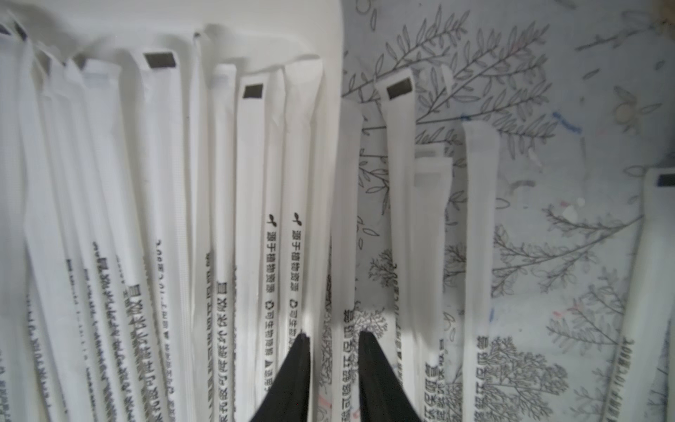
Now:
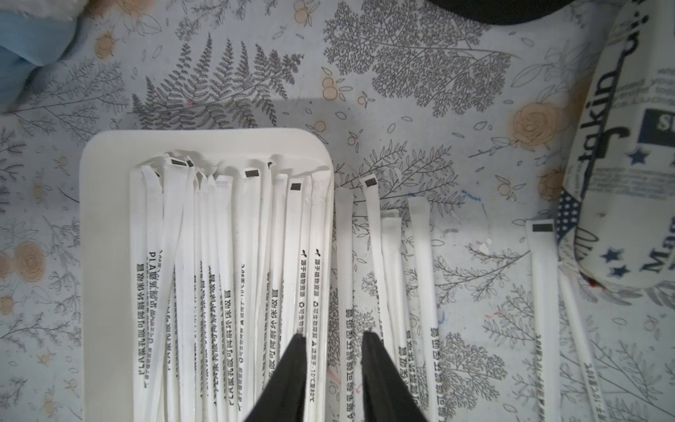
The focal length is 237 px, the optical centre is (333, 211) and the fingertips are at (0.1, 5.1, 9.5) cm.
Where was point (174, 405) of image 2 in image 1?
out of view
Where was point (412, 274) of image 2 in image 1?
[453, 253]
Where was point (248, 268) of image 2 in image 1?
[171, 246]
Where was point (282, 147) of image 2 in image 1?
[225, 11]
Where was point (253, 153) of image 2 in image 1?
[166, 20]
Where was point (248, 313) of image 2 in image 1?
[176, 320]
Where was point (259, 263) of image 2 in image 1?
[191, 238]
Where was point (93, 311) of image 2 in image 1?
out of view
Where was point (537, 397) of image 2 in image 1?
[604, 415]
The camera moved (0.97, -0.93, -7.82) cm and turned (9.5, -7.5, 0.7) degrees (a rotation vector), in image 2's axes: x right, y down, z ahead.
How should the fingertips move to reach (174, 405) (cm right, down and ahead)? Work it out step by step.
In image 1: out of view, so can't triangulate
Estimated depth ≈ 19.9 cm
Right of the camera ≈ -13.4 cm
Down from the camera ≈ 15.3 cm
From the fingertips = (right, down, depth) - fingertips = (-13.4, 15.3, 19.9) - (0.1, 5.1, 9.5) = (-13.5, 10.2, 10.4) cm
Between the fingers? no
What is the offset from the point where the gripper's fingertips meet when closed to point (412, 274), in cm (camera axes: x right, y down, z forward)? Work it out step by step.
In image 1: (453, 253)
Lens distortion: small
Without the rotation = (453, 253) rotated by (-9.5, 7.5, -0.7) degrees = (503, 299)
Shift in x = 503 - 412 = 91 px
Pixels from centre = 503 - 333 = 170 px
Depth = (focal length * move right - pixels from centre * move ahead) / shift = (237 * 0.97 - 170 * (-7.82)) / 91 = (229.89 - (-1329.4)) / 91 = 1559.29 / 91 = 17.1 cm
Right of the camera ≈ 5.7 cm
Down from the camera ≈ 4.3 cm
From the fingertips = (right, down, depth) - fingertips = (5.7, 4.3, 17.1) - (0.1, 5.1, 9.5) = (5.6, -0.8, 7.6) cm
Between the fingers? no
